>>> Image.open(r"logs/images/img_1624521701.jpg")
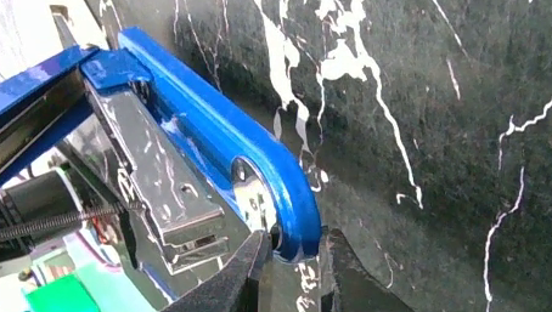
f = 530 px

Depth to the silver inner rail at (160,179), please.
16.9 cm.

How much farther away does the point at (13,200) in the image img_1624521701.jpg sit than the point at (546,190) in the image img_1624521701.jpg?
36.1 cm.

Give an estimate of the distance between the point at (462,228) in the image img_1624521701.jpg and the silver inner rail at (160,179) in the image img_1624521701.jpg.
9.2 cm.

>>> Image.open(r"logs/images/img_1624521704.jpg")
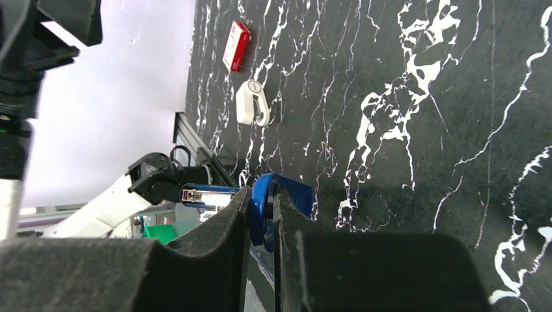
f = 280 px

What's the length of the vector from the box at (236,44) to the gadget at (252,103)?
12.2 cm.

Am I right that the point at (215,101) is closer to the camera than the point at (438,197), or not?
Nope.

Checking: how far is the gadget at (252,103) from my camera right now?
38.7 cm.

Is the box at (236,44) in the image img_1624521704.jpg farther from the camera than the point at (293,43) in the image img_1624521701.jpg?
Yep.

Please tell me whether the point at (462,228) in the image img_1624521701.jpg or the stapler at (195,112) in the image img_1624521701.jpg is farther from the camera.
The stapler at (195,112) in the image img_1624521701.jpg.

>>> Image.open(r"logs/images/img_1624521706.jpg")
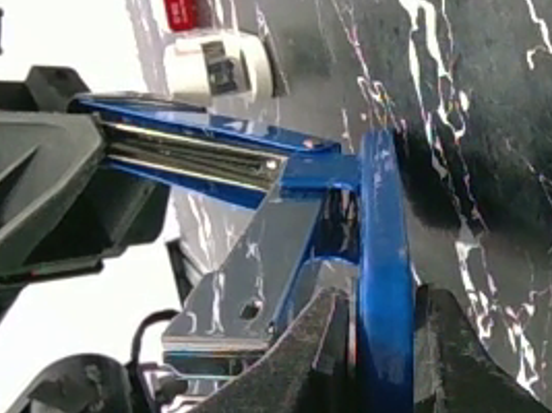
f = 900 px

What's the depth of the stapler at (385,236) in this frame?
15.6 cm.

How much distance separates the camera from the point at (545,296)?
19.6 cm.

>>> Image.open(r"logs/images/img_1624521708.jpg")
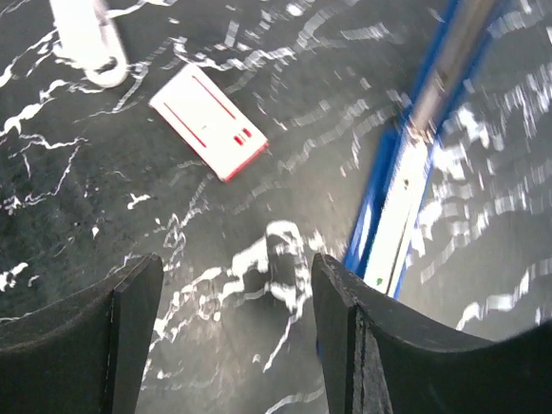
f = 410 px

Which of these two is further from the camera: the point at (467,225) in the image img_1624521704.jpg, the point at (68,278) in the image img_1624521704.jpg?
The point at (467,225) in the image img_1624521704.jpg.

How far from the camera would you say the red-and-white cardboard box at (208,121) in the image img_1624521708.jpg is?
25.3 cm.

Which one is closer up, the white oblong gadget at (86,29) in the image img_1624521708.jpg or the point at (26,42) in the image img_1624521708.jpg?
The white oblong gadget at (86,29) in the image img_1624521708.jpg.

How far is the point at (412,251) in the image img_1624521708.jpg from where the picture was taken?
25.5 cm.

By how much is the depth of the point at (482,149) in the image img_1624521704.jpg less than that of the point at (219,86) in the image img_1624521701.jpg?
4.2 cm.

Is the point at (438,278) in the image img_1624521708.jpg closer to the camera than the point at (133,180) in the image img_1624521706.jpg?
Yep.

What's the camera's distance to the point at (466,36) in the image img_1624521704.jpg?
18.5 cm.

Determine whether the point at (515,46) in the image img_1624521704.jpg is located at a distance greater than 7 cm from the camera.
Yep.

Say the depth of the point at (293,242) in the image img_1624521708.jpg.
25.9 cm.

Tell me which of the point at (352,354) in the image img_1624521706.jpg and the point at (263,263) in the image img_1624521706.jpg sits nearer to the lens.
The point at (352,354) in the image img_1624521706.jpg.

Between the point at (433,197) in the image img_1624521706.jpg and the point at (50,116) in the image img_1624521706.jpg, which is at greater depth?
The point at (50,116) in the image img_1624521706.jpg.

